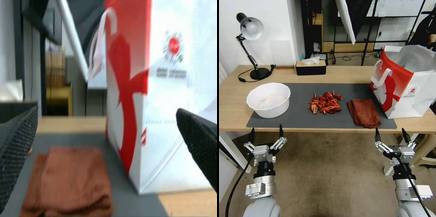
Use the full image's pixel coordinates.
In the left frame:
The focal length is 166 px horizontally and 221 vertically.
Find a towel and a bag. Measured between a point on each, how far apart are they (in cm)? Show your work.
Towel: at (71, 182), depth ≈ 30.5 cm
Bag: at (180, 83), depth ≈ 30.4 cm
Gap in the image plane ≈ 24.4 cm
Depth gap = 30.5 − 30.4 = 0.1 cm
Distance = √(gap in the image plane² + depth gap²) = √(24.4² + 0.1²) = 24.4 cm
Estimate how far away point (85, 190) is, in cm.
29.3
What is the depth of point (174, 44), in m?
0.291
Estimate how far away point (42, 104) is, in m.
1.481
